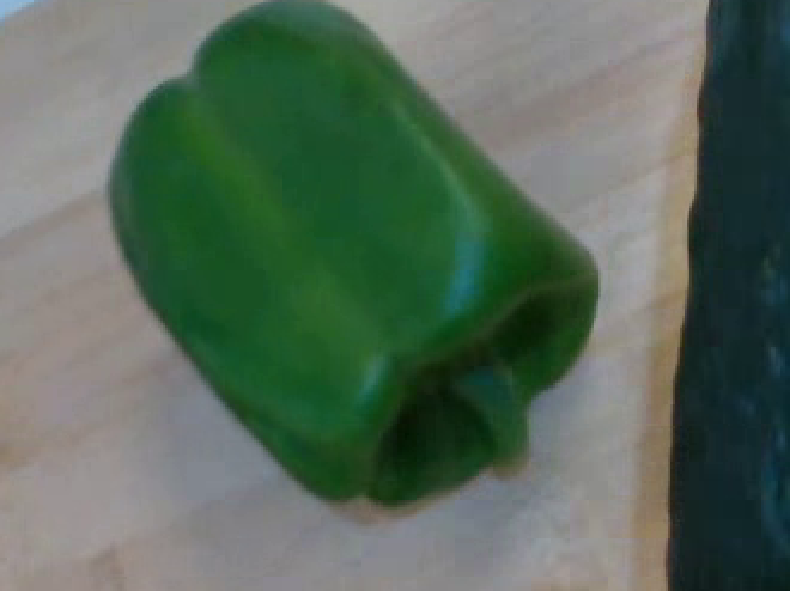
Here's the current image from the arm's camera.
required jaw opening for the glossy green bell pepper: 0.062 meters
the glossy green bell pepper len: 0.093 meters
